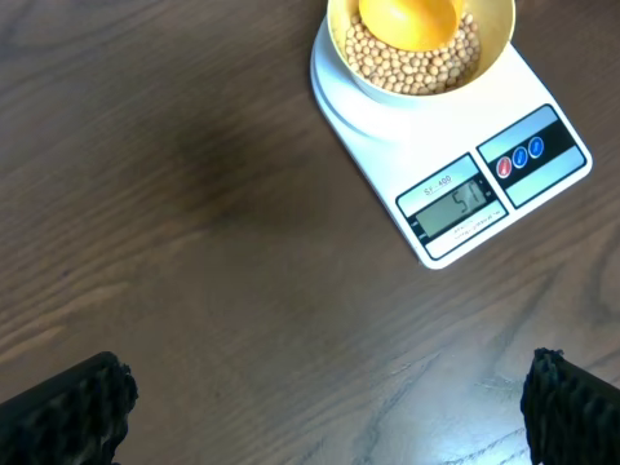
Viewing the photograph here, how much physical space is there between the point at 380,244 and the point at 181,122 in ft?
0.639

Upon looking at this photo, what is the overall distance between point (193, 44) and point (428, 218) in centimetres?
25.2

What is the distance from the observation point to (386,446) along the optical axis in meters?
0.298

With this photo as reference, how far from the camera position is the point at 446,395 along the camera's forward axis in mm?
299

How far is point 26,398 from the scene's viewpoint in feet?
0.230

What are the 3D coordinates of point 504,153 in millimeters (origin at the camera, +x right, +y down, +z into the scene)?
(146, -59, 306)

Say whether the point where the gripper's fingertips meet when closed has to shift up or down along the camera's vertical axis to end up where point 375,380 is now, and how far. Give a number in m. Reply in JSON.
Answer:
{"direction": "down", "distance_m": 0.075}

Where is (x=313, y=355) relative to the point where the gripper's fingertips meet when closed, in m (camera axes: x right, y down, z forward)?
(-0.001, 0.058, 0.219)

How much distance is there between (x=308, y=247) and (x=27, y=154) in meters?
0.254

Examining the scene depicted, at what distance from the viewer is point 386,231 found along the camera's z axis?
32.4 centimetres

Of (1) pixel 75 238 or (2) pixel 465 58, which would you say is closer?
(2) pixel 465 58

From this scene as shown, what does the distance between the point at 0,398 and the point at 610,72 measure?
54.9 cm

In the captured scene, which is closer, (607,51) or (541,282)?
(541,282)

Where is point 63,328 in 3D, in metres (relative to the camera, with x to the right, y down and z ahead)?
(-0.192, 0.075, 0.336)

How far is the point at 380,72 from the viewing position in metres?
0.292

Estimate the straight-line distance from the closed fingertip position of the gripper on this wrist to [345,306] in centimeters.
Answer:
22.5

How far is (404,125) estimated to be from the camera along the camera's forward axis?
1.002ft

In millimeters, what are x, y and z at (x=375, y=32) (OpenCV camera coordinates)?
(46, -141, 293)

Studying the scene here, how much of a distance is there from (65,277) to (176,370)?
11.9 centimetres

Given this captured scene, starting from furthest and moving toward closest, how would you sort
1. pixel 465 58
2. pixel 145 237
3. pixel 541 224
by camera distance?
pixel 145 237, pixel 541 224, pixel 465 58

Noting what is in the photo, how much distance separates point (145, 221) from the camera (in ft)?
1.132

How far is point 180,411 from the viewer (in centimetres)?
31.6

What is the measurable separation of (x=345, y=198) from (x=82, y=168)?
0.727 ft

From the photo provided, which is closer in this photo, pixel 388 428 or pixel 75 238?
pixel 388 428

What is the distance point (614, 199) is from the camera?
1.022 ft

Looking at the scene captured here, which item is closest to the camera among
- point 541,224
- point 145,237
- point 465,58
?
point 465,58

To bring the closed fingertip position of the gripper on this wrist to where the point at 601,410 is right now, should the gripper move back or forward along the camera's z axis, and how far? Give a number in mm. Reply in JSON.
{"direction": "back", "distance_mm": 24}
